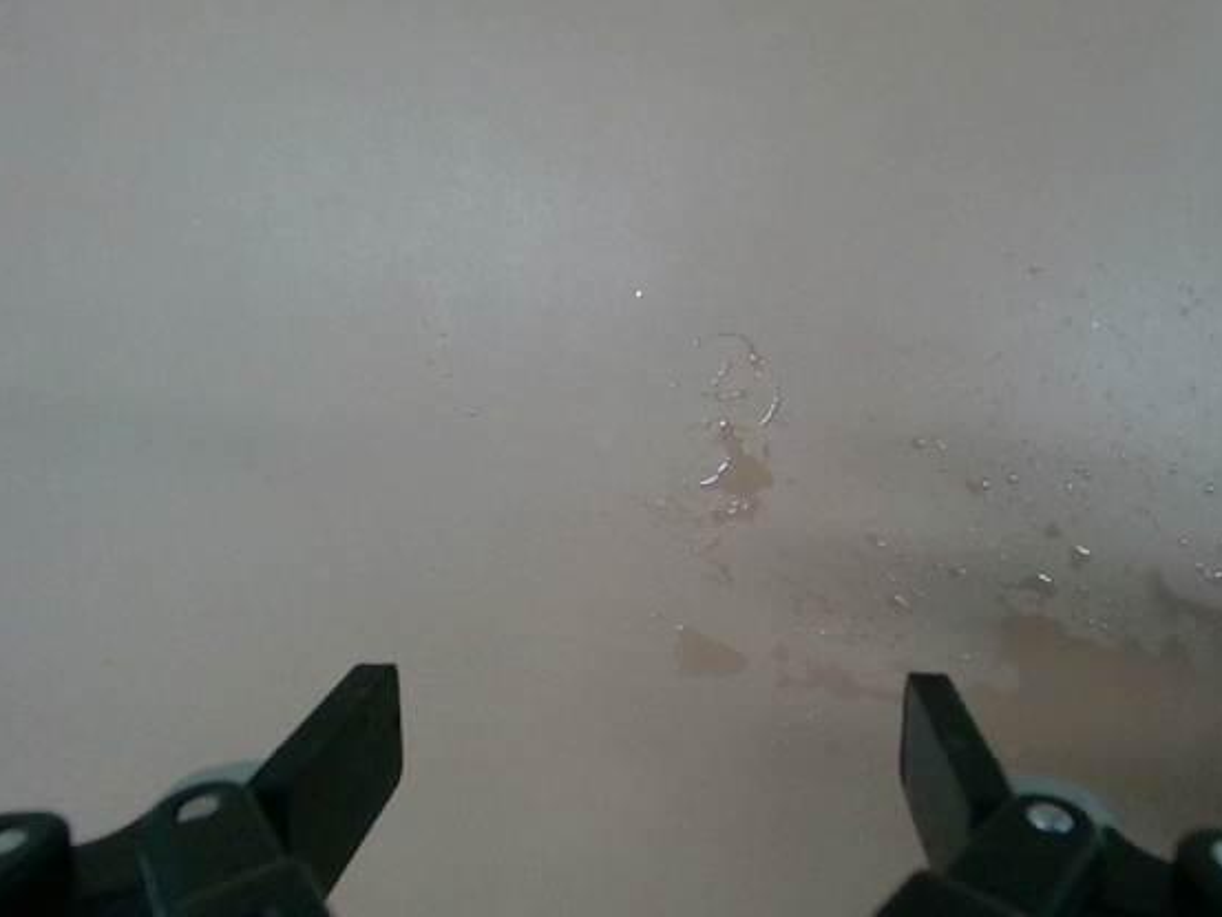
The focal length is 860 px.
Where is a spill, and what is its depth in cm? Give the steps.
Location: (703, 657)
Endpoints: (674, 645), (736, 673)
Size in the image = √((736 − 674)² + (673 − 645)²) = 68 px
True size ≈ 4.7 cm
Distance from the camera = focal length × true size / size in the image = 860 × 4.7 / 68 = 59.4 cm
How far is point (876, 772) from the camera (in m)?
0.583
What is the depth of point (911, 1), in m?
0.547
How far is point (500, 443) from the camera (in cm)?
57.6
